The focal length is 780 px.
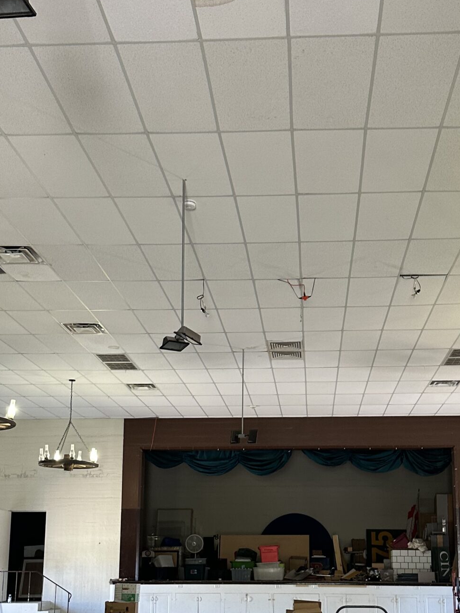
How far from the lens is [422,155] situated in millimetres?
5648

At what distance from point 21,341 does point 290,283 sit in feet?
13.7

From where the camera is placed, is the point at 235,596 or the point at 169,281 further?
the point at 235,596

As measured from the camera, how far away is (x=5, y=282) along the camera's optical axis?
8291mm

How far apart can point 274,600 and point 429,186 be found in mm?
10145

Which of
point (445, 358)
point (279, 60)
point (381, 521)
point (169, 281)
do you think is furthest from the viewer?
point (381, 521)

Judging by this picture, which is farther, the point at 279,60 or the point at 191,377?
the point at 191,377

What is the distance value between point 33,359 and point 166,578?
23.0 ft

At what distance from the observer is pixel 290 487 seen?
18068mm

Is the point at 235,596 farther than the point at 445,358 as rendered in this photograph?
Yes

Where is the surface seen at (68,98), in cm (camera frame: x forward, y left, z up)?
(512, 100, 127)

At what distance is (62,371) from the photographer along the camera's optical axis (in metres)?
12.1

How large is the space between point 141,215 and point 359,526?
12933mm

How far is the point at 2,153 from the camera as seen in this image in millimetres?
5807

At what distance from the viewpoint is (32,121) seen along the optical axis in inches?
213

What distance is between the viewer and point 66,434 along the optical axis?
15.9 m

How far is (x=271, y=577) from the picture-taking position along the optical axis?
50.6 feet

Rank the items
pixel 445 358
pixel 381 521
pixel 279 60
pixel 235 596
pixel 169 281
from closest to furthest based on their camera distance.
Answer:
pixel 279 60, pixel 169 281, pixel 445 358, pixel 235 596, pixel 381 521

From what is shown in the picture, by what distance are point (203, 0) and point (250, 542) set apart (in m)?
14.9

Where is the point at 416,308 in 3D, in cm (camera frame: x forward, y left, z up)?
(886, -211, -4)

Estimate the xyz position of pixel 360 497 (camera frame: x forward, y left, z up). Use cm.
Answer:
(1783, -307, -450)

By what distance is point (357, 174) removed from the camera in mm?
5913

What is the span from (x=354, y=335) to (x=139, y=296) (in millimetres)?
2924
